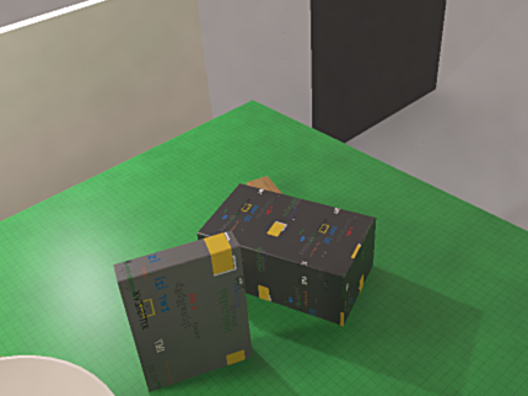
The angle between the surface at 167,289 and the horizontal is 90°.
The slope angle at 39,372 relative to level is 60°.
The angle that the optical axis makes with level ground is 38°.
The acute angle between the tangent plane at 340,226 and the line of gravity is 90°.
